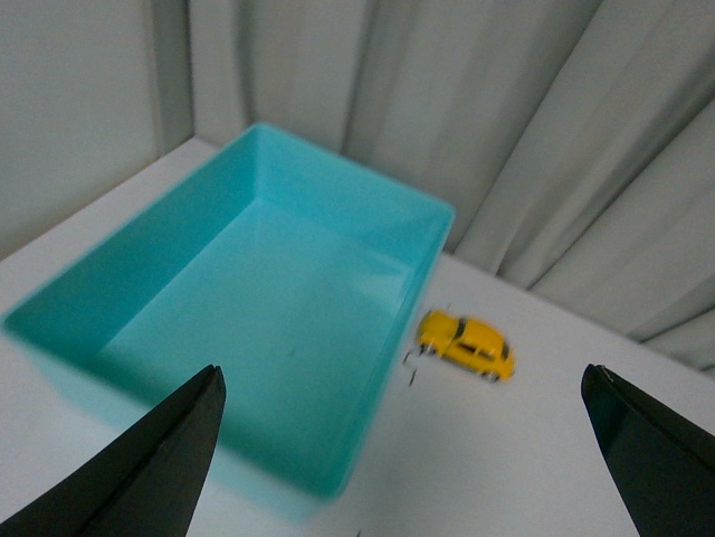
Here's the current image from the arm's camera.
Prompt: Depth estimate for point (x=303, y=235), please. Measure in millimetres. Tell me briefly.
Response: That's 534 mm.

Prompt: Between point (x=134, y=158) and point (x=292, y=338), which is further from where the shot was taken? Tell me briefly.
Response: Point (x=134, y=158) is more distant.

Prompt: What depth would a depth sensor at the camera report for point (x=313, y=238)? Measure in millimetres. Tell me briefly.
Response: Roughly 533 mm.

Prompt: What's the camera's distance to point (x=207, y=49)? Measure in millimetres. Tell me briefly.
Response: It's roughly 492 mm from the lens.

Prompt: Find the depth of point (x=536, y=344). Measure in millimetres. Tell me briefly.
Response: The depth is 508 mm.

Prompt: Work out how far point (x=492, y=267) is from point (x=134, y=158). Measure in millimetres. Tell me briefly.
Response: Roughly 456 mm.

